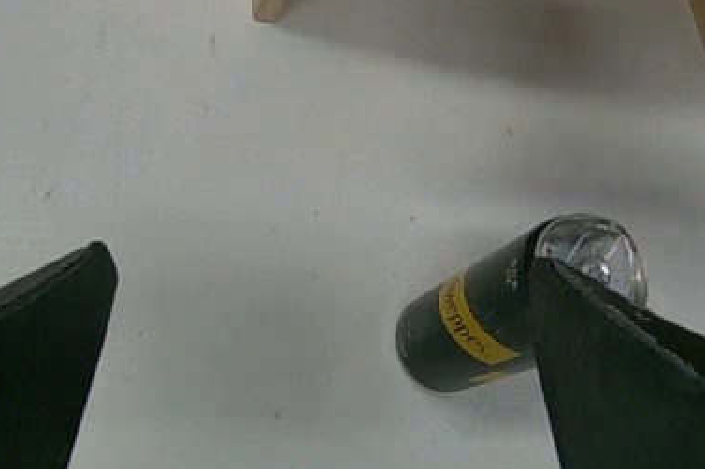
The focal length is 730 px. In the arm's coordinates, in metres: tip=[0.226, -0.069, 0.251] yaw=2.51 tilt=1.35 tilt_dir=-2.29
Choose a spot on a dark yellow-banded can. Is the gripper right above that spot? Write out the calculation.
Dark yellow-banded can: pixel (464, 335)
Going straight down, the gripper lands at: (160, 423)
Offset right in the image ≈ 0.123 m
Offset up in the image ≈ 0.035 m
Image right, in the arm's axes = (cos(yaw), sin(yaw)) = (cos(2.51), sin(2.51)) = (-0.807, 0.590)
Image up, in the arm's axes = (-sin(yaw), cos(yaw)) = (-0.590, -0.807)
Move = offset right × image right + offset up × image up = 0.123 × (-0.807, 0.590) + 0.035 × (-0.590, -0.807) = (-0.120, 0.044) m
Target = tip + move = (0.226, -0.069) + (-0.120, 0.044) = (0.106, -0.025) m
Distance to move = √((-0.120)² + 0.044²) = 0.128 m
Lined up (within 0.02 m)? 0.128 ≥ 0.02, so no
